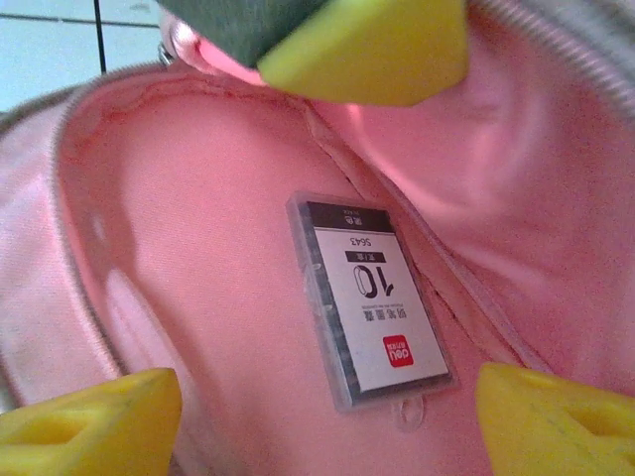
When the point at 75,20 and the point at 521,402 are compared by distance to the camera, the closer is the point at 521,402.
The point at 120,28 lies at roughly 348 millimeters from the camera.
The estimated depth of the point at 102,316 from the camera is 106 millimeters.
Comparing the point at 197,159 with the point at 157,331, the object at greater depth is the point at 197,159.
